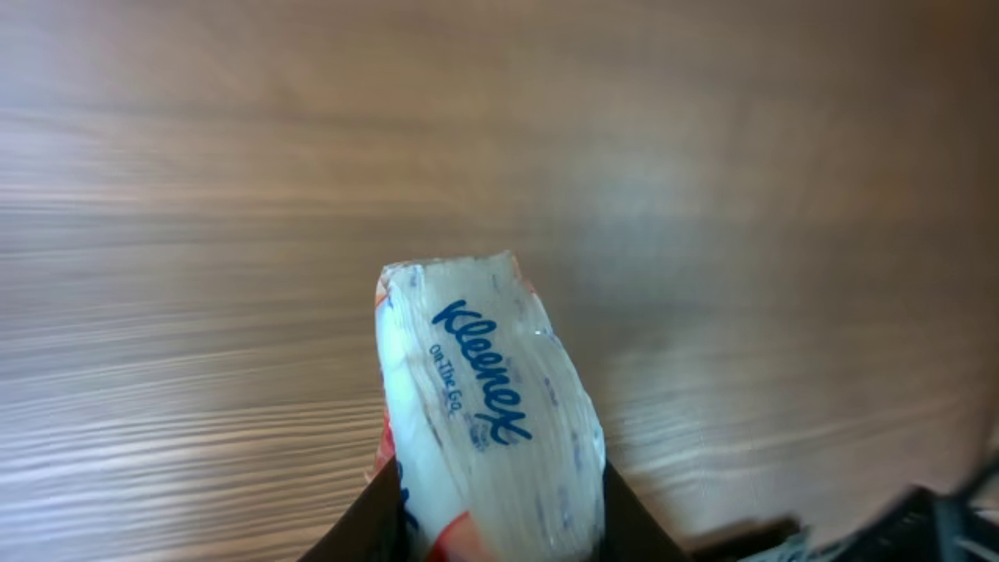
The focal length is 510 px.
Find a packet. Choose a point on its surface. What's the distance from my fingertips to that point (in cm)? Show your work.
Where the fingertips would meet: at (495, 461), depth ≈ 9.5 cm
Packet: at (494, 434), depth ≈ 7.3 cm
Ahead = object depth − fingertip depth = 7.3 − 9.5 = -2.2 cm
Right of the fingertips ≈ 0.0 cm
Down from the fingertips ≈ -1.2 cm
Total distance = √(ahead² + right² + down²) = √((-2.2)² + 0.0² + (-1.2)²) = 2.5 cm
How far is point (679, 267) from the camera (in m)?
0.411
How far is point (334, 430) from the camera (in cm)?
33.3
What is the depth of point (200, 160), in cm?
26.6
